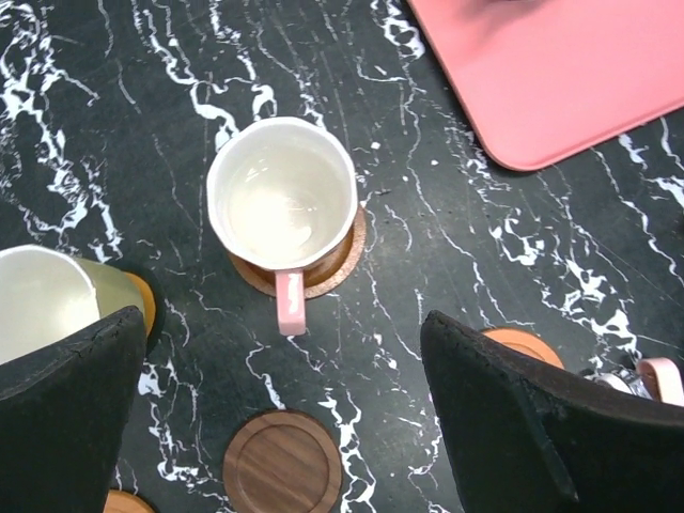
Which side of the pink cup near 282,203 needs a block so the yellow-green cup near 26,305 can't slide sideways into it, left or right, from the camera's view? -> Left
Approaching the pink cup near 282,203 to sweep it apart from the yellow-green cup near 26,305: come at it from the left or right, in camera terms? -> Left
